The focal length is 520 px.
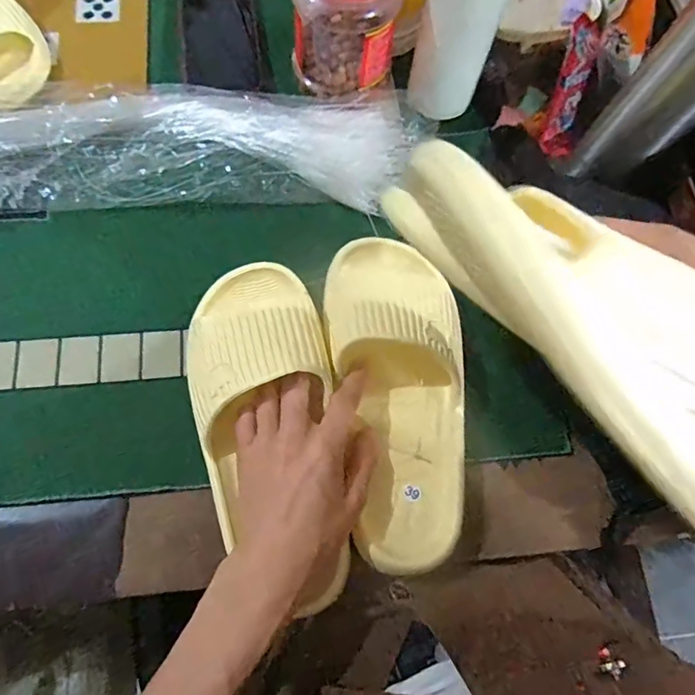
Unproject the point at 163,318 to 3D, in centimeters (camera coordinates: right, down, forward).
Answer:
(-15.6, -2.4, 43.4)

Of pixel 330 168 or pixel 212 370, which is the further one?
pixel 330 168

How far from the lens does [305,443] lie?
1.067ft

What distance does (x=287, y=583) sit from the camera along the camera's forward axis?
0.298m

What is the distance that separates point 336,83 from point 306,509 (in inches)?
14.77

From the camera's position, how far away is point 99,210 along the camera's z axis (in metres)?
0.444

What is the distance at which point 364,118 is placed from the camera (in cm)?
43.7

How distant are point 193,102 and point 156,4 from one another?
0.167 m

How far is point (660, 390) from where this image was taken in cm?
14.4

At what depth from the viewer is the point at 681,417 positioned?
14.7 cm

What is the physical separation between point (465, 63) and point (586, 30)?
0.127 m

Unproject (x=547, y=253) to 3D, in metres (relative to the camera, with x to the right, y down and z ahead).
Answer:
(0.053, -0.025, 0.139)

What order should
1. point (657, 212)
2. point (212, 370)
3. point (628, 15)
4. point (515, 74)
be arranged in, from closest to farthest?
point (212, 370)
point (628, 15)
point (657, 212)
point (515, 74)

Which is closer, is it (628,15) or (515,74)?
(628,15)

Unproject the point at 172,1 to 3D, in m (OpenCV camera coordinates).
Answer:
(-0.183, -0.358, 0.538)

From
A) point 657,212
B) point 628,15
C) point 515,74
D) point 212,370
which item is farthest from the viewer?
point 515,74

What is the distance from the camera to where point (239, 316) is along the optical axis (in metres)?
0.373

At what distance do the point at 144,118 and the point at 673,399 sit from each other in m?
0.471

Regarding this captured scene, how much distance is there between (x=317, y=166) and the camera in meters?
0.451

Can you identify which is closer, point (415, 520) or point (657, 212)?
point (415, 520)

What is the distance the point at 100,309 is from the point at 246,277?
12.7 cm

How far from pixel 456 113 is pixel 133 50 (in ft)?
1.089

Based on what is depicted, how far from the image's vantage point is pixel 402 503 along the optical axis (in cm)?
36.3
